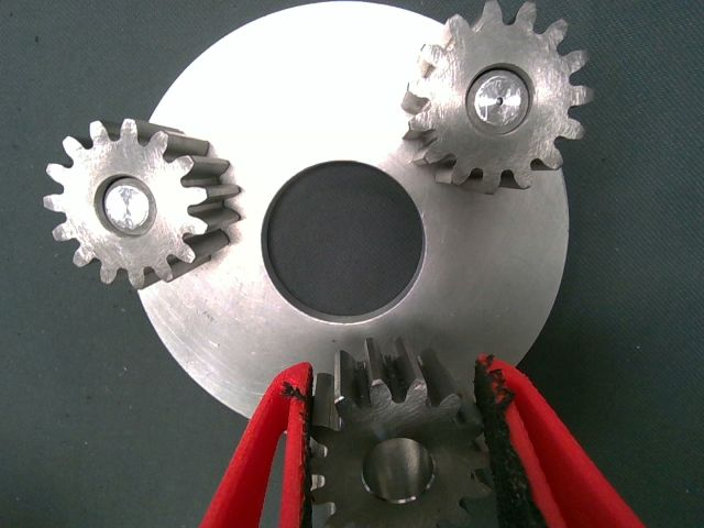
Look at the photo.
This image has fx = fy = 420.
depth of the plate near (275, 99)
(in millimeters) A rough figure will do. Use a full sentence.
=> Along the camera's viewing axis, the plate near (275, 99) is 123 millimeters out.
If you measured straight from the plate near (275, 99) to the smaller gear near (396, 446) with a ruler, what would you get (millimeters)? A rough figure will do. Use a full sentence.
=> The distance separating the plate near (275, 99) and the smaller gear near (396, 446) is roughly 98 millimeters.
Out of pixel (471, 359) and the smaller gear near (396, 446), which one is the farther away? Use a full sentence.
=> Of pixel (471, 359) and the smaller gear near (396, 446), the more remote from the camera is pixel (471, 359).
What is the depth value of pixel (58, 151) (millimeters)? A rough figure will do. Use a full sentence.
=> Measured from the camera, pixel (58, 151) is 135 millimeters away.
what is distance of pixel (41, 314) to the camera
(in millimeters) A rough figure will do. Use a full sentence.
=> The distance between the camera and pixel (41, 314) comes out to 146 millimeters.
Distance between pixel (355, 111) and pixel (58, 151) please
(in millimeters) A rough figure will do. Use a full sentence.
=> The distance of pixel (355, 111) from pixel (58, 151) is about 97 millimeters.
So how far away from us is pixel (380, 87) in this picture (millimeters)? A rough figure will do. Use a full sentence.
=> In this image, the depth of pixel (380, 87) is roughly 121 millimeters.
